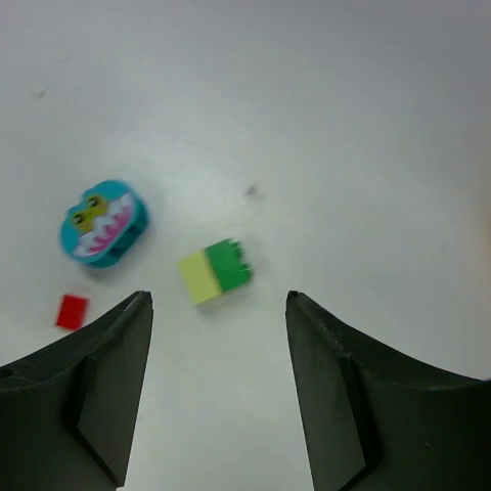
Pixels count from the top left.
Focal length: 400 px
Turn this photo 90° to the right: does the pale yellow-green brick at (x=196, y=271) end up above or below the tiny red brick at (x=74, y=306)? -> Below.
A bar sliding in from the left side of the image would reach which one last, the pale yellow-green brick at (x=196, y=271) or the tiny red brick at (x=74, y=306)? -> The pale yellow-green brick.
